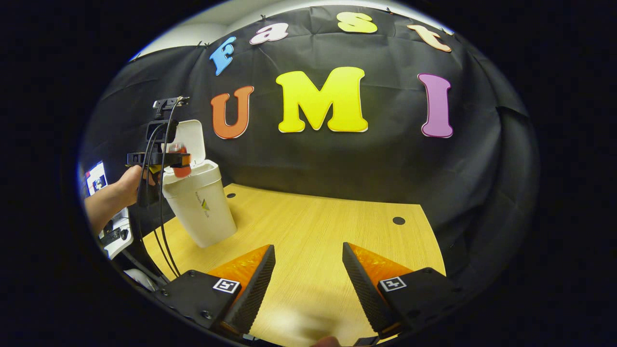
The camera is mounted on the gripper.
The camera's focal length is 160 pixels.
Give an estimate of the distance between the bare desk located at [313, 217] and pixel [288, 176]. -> 23.9 centimeters
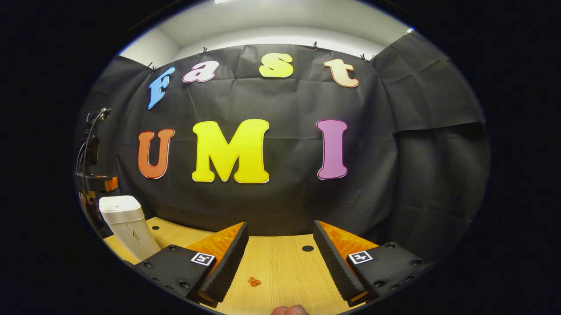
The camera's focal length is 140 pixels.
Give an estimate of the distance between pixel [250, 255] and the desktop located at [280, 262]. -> 13.0 centimeters
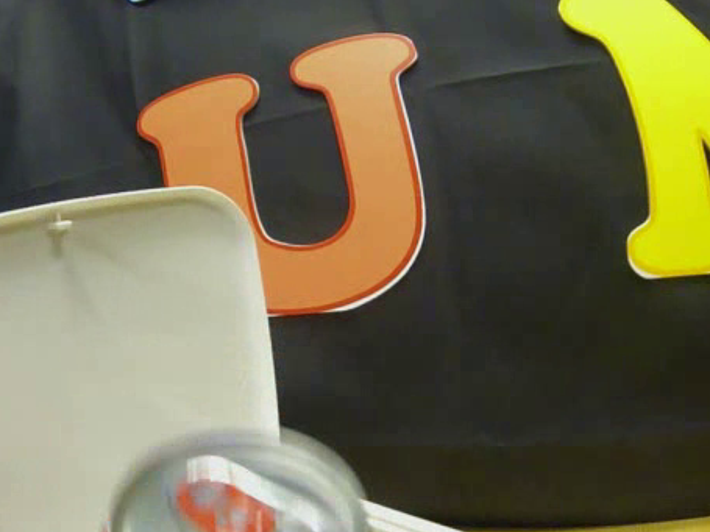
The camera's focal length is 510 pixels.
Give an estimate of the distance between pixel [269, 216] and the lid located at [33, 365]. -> 34.9 centimeters
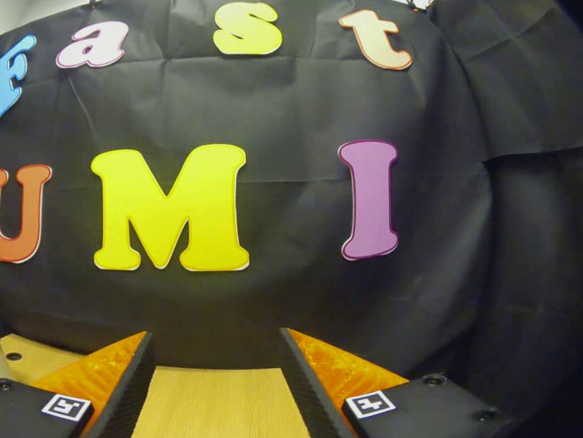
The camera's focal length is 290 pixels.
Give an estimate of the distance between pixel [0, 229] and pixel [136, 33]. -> 73.1 centimeters
